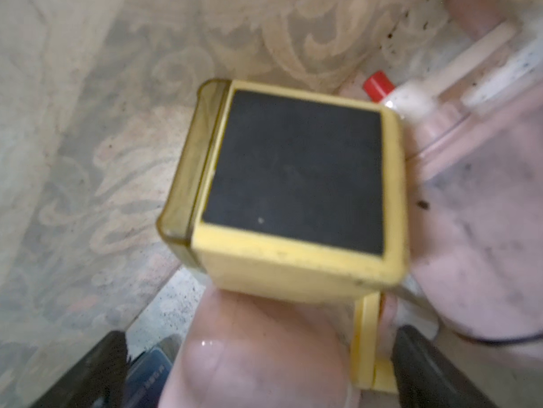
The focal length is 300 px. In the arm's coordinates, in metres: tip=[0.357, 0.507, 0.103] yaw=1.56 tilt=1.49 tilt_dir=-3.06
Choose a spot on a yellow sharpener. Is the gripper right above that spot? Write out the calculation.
Yellow sharpener: at (292, 184)
Where the gripper would land: (351, 401)
Offset right in the image ≈ 0.047 m (measured in the arm's xy plane; from this camera angle, the point appears left of the landing spot)
Offset up in the image ≈ 0.007 m
Image right, in the arm's axes = (cos(yaw), sin(yaw)) = (cos(1.56), sin(1.56)) = (0.011, 1.000)
Image up, in the arm's axes = (-sin(yaw), cos(yaw)) = (-1.000, 0.011)
Move = offset right * image right + offset up * image up = 0.047 * (0.011, 1.000) + 0.007 * (-1.000, 0.011) = (-0.006, 0.047) m
Target = tip + move = (0.357, 0.507) + (-0.006, 0.047) = (0.351, 0.554) m
Distance to move = sqrt((-0.006)^2 + 0.047^2) = 0.047 m
Lined up (within 0.02 m)? 0.047 >= 0.02, so no
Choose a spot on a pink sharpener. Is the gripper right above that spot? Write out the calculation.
Pink sharpener: at (255, 370)
Where the gripper would land: (351, 401)
Offset right in the image ≈ -0.019 m
Offset up in the image ≈ 0.007 m
Image right, in the arm's axes = (cos(yaw), sin(yaw)) = (cos(1.56), sin(1.56)) = (0.011, 1.000)
Image up, in the arm's axes = (-sin(yaw), cos(yaw)) = (-1.000, 0.011)
Move = offset right * image right + offset up * image up = -0.019 * (0.011, 1.000) + 0.007 * (-1.000, 0.011) = (-0.007, -0.019) m
Target = tip + move = (0.357, 0.507) + (-0.007, -0.019) = (0.350, 0.488) m
Distance to move = sqrt((-0.007)^2 + (-0.019)^2) = 0.02025 m
Lined up (within 0.02 m)? 0.02025 >= 0.02, so no
